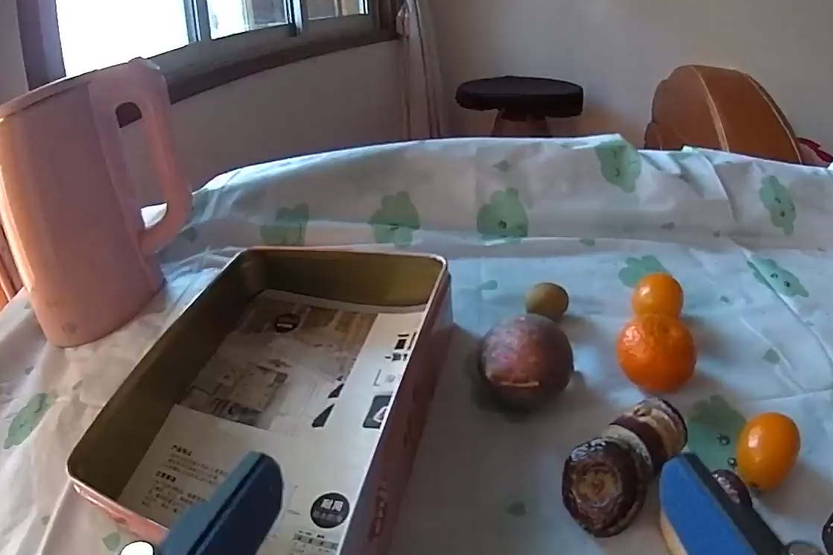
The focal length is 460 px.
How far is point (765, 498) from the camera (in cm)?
17.9
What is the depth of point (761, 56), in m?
1.74
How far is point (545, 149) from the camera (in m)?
0.39
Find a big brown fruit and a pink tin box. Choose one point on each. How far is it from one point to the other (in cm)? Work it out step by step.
Big brown fruit: at (526, 361), depth ≈ 21.1 cm
Pink tin box: at (409, 407), depth ≈ 19.9 cm
Difference in the image plane ≈ 5.7 cm
Depth difference = 21.1 − 19.9 = 1.2 cm
Total distance = √(difference in the image plane² + depth difference²) = √(5.7² + 1.2²) = 5.8 cm
